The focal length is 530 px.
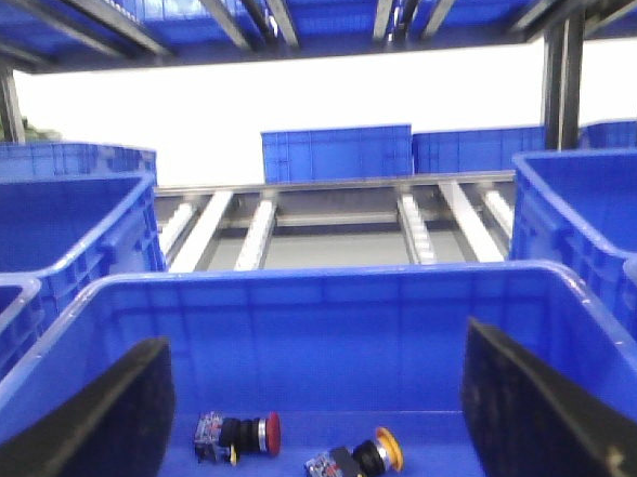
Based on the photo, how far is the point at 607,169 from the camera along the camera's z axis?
2.554 ft

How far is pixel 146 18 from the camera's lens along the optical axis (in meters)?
1.70

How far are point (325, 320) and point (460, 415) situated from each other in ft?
0.56

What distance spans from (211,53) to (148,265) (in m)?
1.52

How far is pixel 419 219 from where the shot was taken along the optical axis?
1050mm

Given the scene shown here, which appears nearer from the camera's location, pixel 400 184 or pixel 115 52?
pixel 400 184

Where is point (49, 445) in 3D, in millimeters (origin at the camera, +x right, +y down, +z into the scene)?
(-37, 29, 74)

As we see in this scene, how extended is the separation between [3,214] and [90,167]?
0.82m

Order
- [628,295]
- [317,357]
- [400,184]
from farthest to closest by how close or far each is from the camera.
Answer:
1. [400,184]
2. [317,357]
3. [628,295]

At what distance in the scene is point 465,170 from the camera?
71.94 inches

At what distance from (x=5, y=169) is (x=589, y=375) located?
64.63 inches

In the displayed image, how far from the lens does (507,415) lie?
0.10m

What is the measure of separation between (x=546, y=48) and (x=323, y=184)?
48.02 inches

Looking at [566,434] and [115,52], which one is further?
[115,52]

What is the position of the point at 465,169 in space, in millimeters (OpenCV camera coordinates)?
(499, -236, 1826)

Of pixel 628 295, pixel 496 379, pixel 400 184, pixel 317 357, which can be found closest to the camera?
pixel 496 379

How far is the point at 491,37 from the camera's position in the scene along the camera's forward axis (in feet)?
6.77

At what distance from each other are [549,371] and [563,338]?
404 mm

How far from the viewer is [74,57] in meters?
2.07

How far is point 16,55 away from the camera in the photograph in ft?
6.19

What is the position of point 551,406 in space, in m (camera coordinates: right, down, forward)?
(0.035, 0.025, 0.082)

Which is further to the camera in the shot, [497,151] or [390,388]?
[497,151]

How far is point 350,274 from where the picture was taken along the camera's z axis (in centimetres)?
48.2
